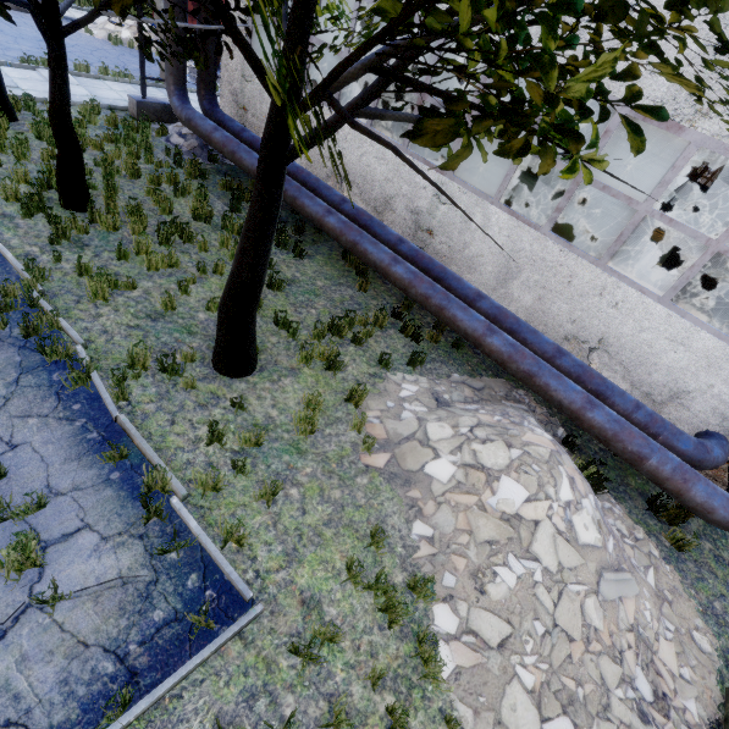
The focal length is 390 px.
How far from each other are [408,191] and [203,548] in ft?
29.8

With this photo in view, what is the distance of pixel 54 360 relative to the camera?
570cm

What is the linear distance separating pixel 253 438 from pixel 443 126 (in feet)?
14.8

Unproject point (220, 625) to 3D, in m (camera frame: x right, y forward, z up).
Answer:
(-1.49, 4.07, -2.71)

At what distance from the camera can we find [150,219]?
9085mm

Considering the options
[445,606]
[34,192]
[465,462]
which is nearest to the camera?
[445,606]

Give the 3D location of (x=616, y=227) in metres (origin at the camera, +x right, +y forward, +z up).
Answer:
(5.99, 9.23, 3.26)

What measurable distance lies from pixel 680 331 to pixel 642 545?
13.0ft

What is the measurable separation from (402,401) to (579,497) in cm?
318

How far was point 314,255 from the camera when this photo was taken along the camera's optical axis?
10.2m

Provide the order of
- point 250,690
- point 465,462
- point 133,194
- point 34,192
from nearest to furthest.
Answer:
1. point 250,690
2. point 465,462
3. point 34,192
4. point 133,194

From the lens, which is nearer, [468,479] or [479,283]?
[468,479]

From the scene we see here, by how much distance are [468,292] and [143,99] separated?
12606mm

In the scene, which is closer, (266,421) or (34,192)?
(266,421)

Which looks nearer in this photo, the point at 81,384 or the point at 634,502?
the point at 81,384

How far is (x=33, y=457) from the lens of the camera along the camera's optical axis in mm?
4690

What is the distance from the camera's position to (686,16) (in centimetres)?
251

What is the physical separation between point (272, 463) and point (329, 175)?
917 cm

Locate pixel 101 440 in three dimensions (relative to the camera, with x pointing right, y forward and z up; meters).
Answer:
(-3.38, 5.08, -0.97)

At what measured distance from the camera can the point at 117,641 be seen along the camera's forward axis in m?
3.75

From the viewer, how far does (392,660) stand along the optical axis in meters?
4.31

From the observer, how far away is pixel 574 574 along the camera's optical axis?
5.24m

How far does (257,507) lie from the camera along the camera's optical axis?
5062 mm
